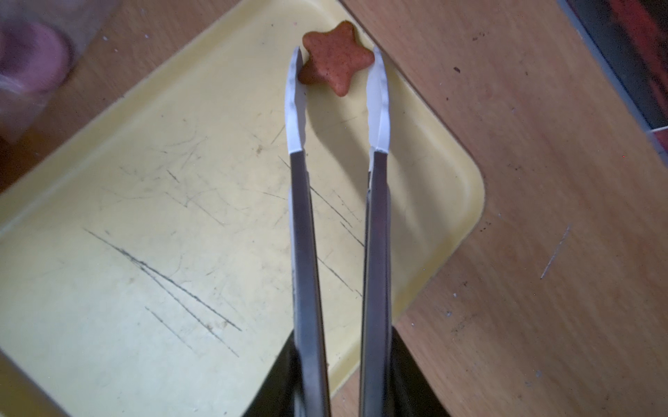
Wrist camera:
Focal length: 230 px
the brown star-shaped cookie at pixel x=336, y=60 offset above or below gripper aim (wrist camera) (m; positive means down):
-0.099
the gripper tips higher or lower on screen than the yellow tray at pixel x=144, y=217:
lower
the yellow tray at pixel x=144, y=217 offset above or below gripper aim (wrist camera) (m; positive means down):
-0.014
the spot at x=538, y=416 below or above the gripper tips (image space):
below
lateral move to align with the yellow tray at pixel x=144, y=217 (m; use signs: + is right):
-0.127
